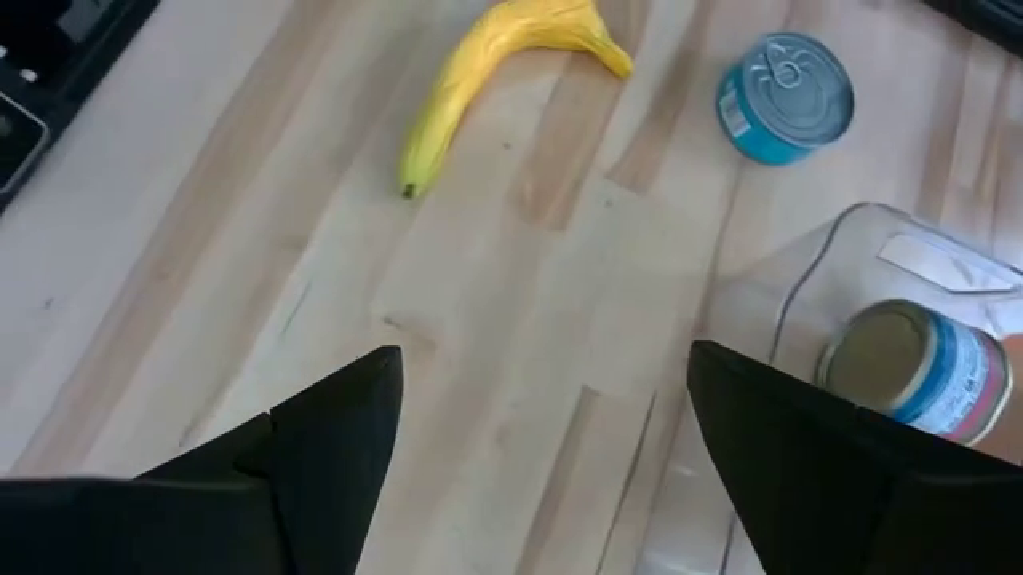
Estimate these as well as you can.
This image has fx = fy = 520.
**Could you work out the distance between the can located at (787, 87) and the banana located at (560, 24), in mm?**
159

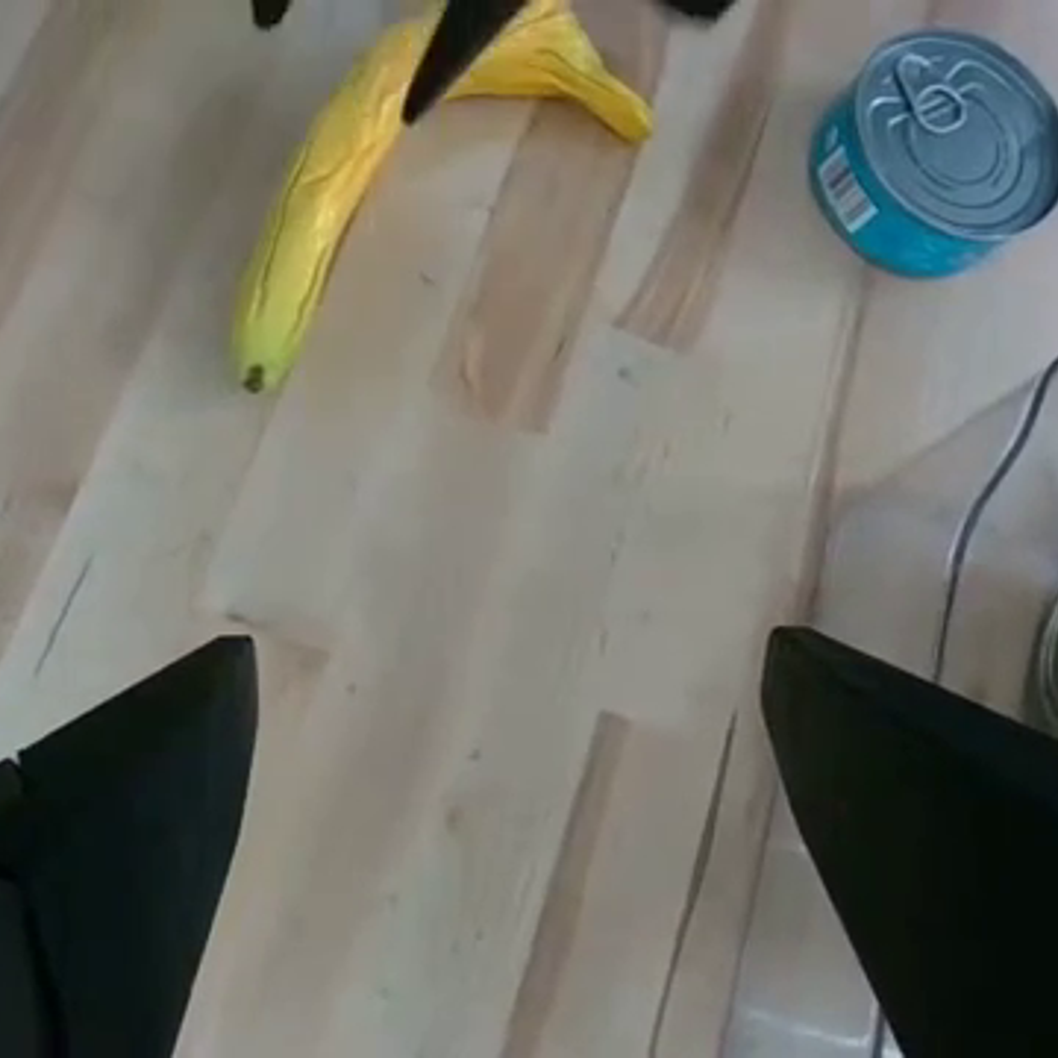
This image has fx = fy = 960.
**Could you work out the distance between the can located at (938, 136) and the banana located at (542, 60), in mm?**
147

